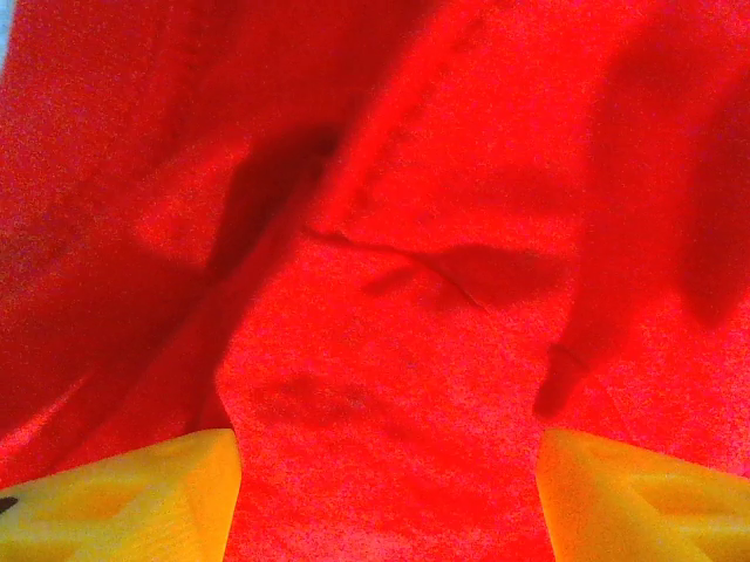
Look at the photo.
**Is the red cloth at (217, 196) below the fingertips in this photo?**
No.

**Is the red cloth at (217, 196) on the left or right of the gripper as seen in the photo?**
That's left.

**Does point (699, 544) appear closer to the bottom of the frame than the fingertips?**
Yes.

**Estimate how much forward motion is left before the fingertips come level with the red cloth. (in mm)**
About 7 mm, forward only.

